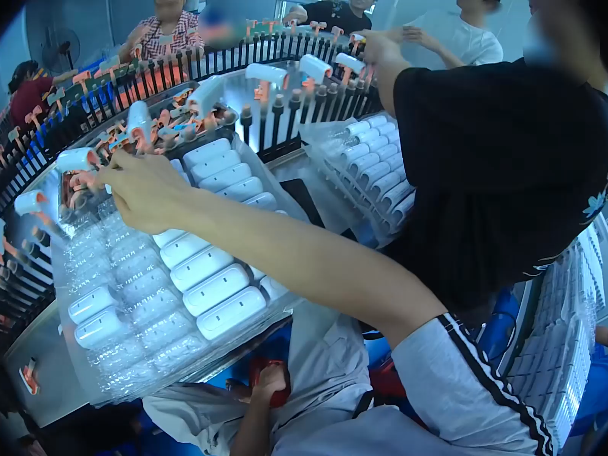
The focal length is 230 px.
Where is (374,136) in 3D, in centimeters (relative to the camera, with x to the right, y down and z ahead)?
(17.5, -22.6, 53.0)

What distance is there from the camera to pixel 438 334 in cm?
16.8

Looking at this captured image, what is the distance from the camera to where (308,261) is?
0.206 meters

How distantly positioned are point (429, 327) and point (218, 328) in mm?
201

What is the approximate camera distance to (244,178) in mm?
303

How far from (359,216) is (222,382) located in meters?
1.127

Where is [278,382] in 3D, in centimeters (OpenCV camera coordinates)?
(-6.7, 40.0, 50.8)

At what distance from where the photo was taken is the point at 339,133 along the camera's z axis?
50.7 centimetres

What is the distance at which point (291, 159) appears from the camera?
553 millimetres

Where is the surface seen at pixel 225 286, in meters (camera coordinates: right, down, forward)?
(-0.081, 0.061, 0.228)

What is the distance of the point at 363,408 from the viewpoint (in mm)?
398

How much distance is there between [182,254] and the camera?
0.235 meters

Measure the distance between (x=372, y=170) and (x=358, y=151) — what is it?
59 mm

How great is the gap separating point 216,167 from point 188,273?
152 mm

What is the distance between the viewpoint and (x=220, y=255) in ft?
0.800

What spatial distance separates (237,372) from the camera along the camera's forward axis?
104.4 centimetres

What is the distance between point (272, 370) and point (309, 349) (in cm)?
13.1
